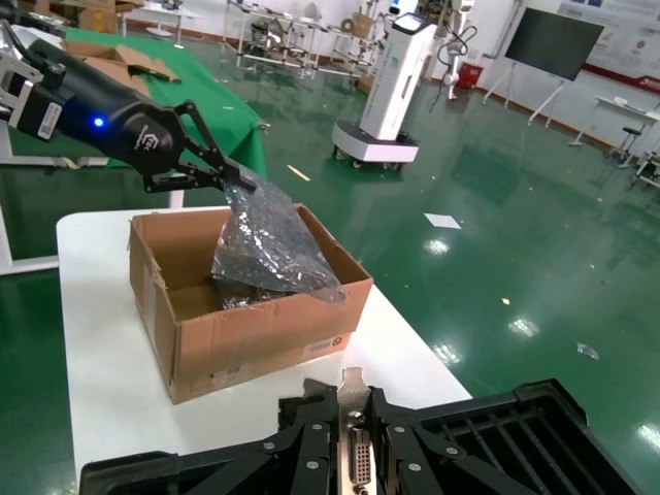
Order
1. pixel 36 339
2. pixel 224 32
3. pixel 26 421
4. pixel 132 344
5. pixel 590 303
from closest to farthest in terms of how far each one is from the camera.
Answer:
pixel 132 344 < pixel 26 421 < pixel 36 339 < pixel 590 303 < pixel 224 32

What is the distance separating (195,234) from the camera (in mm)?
706

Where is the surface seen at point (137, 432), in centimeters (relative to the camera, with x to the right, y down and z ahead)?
(-25.3, 23.7, 52.0)

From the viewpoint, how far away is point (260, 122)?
158.6cm

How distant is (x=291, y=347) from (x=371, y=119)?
9.991 feet

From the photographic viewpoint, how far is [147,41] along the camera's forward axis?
86.03 inches

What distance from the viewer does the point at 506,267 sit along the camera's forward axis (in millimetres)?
2771

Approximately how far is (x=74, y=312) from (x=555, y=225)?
13.067 feet

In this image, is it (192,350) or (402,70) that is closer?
(192,350)

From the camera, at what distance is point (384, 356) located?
739mm

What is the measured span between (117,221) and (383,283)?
61.28 inches

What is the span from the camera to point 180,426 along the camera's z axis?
54.2 centimetres

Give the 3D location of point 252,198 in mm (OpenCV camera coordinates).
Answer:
(-96, -62, 484)

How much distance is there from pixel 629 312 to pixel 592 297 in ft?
0.805

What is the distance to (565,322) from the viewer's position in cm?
239.1

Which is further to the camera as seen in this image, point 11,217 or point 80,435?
point 11,217

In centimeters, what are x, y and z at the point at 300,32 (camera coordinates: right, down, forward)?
(-45.2, -312.4, 576.2)

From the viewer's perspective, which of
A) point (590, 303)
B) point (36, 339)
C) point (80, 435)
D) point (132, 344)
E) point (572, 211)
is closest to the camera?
point (80, 435)

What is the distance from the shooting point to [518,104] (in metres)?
7.573

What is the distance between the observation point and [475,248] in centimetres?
288.8

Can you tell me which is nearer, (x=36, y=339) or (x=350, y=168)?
(x=36, y=339)

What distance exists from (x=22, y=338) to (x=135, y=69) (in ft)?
3.702

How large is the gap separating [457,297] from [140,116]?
212.8 cm
